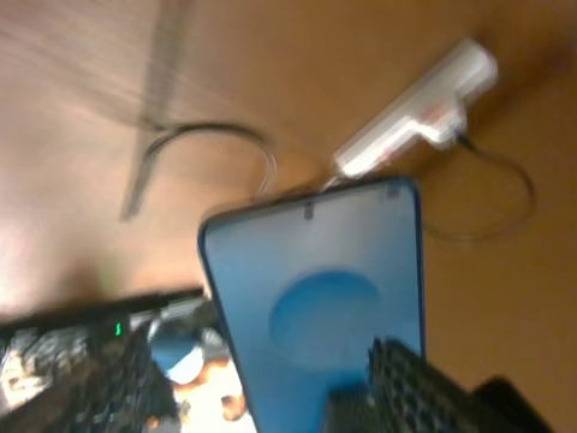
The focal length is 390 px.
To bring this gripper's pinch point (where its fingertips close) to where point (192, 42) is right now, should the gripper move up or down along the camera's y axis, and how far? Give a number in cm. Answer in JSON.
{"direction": "up", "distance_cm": 14.4}

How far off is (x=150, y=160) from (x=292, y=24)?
0.153 meters

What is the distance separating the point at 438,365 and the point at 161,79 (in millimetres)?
780

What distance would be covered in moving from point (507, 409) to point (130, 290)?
1.505 feet

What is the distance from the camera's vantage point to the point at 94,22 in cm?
19.8

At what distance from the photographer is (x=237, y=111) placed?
0.325 meters

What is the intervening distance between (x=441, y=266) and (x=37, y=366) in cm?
73.0

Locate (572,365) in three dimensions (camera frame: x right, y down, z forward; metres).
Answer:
(0.500, 0.261, 0.704)

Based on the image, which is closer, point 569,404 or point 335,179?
point 335,179

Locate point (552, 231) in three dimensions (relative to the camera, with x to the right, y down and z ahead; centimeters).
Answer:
(49.0, 2.8, 74.4)

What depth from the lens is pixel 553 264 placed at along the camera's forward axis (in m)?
0.736

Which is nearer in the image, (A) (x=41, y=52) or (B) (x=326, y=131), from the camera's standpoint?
(A) (x=41, y=52)

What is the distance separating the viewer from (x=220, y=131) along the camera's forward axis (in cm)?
33.5

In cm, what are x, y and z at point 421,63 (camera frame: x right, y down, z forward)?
(14.2, -16.4, 42.2)

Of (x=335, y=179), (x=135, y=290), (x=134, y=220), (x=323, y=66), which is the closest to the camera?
(x=323, y=66)

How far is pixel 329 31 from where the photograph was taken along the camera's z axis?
0.996 feet

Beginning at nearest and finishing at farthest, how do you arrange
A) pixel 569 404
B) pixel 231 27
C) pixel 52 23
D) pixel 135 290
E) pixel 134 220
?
pixel 52 23
pixel 231 27
pixel 134 220
pixel 135 290
pixel 569 404

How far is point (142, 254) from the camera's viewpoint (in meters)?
0.451

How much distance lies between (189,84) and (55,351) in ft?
1.250

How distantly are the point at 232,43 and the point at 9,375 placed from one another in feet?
1.459

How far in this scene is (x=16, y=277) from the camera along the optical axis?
0.352 m

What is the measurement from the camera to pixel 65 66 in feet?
0.688

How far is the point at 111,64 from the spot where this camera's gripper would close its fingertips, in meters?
0.204

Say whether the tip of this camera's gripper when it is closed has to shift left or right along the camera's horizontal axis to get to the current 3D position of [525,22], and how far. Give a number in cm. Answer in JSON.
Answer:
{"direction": "right", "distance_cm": 28.9}

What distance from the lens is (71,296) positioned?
44.7 centimetres

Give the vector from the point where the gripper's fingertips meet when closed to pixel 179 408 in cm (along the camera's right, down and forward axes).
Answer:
(-13.0, 20.5, 38.2)
